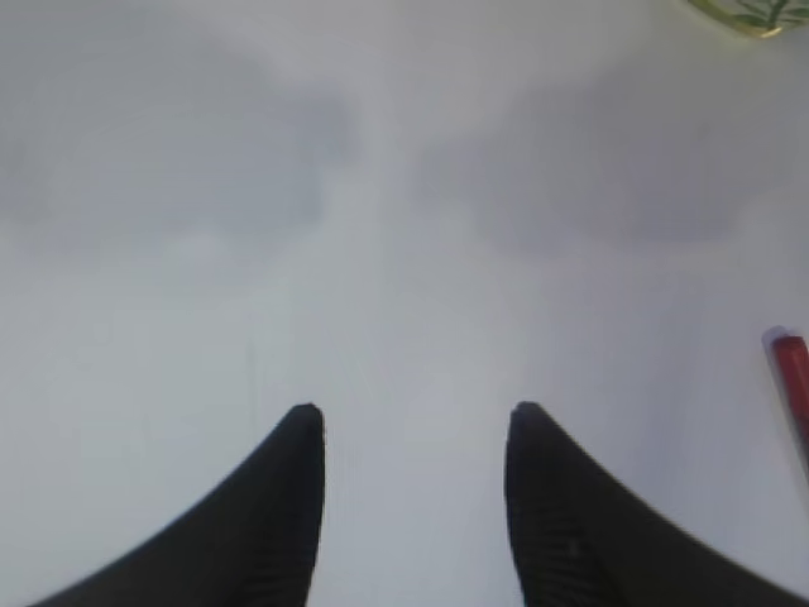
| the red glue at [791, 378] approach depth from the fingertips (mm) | 126 |
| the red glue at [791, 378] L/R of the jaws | right |
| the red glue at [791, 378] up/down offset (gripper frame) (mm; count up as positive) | -56 |
